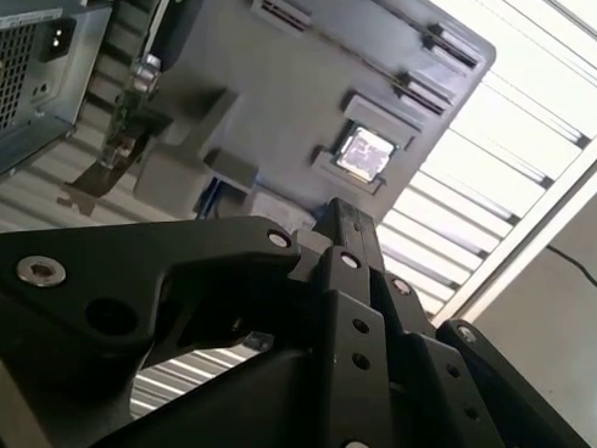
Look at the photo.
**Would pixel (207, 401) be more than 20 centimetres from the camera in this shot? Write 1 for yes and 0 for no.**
0

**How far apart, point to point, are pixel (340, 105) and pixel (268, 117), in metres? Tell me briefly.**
Pixel (340, 105) and pixel (268, 117) sit about 0.052 metres from each other.

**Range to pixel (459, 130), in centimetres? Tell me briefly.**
The z-distance from the camera to pixel (459, 130) is 35.4 centimetres.

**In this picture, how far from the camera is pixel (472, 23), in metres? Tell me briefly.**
The distance between the lens and pixel (472, 23) is 0.317 metres.

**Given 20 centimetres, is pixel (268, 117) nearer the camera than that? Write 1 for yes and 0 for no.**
0

